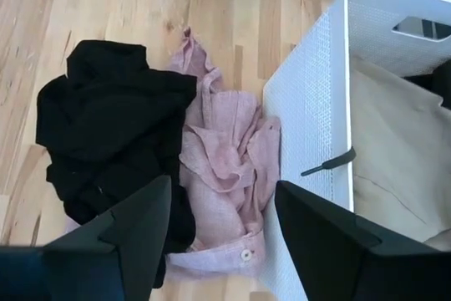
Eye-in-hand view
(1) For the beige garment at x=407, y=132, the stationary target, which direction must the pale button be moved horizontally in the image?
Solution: Right
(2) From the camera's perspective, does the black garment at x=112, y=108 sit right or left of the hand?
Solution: Left
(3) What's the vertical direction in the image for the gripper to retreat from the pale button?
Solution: Up
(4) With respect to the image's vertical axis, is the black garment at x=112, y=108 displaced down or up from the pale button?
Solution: Up
